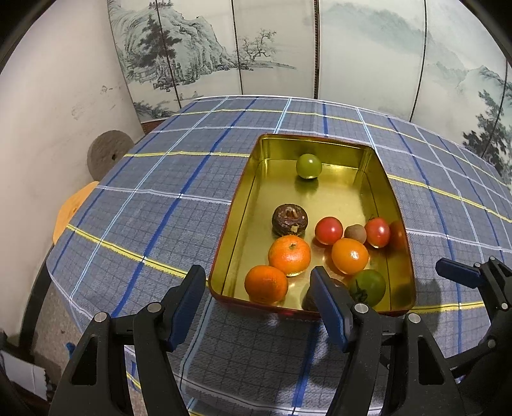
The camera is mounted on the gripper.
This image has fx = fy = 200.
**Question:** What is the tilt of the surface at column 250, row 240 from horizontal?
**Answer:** roughly 2°

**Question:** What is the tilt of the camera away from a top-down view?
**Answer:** roughly 41°

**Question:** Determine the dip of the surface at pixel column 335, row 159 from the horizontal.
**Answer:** roughly 90°

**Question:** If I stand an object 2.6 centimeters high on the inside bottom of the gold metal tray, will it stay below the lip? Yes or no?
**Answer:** yes

